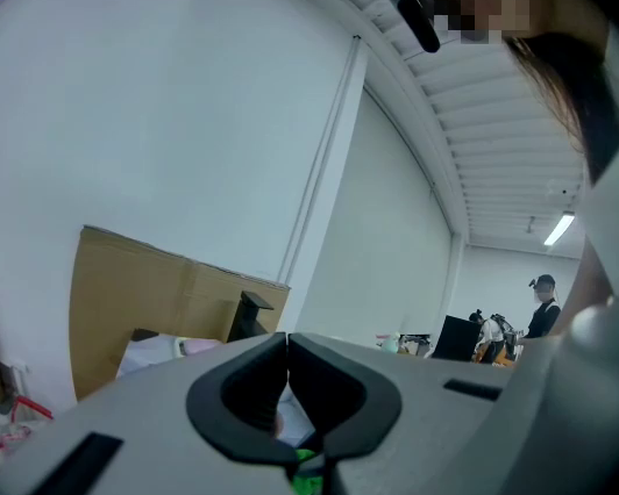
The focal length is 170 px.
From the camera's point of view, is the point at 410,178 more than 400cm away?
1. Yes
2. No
2.
